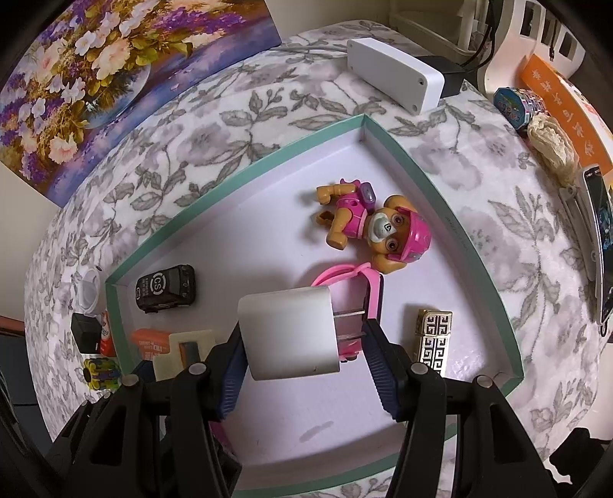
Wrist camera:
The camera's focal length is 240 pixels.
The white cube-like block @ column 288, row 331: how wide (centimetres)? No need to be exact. Just about 4 cm.
